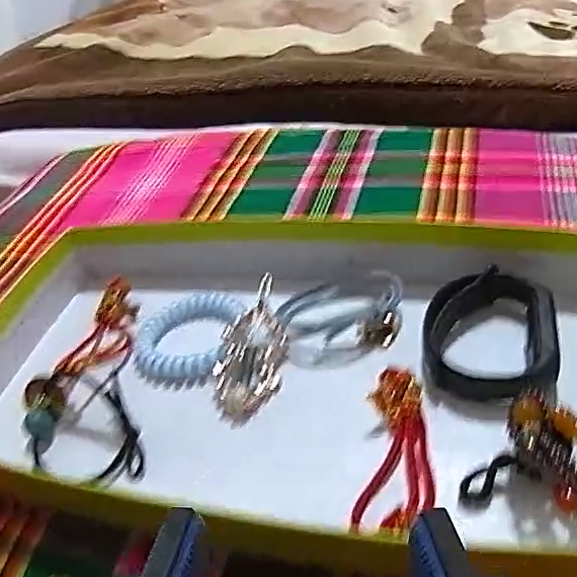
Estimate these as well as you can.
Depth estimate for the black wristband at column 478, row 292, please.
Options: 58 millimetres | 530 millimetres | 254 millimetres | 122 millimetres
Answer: 254 millimetres
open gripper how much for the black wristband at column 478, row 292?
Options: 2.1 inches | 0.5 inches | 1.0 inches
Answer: 2.1 inches
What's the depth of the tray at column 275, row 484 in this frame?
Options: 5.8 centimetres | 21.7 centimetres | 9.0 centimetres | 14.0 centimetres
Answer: 21.7 centimetres
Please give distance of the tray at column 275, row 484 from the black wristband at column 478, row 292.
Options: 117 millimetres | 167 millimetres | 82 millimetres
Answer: 117 millimetres
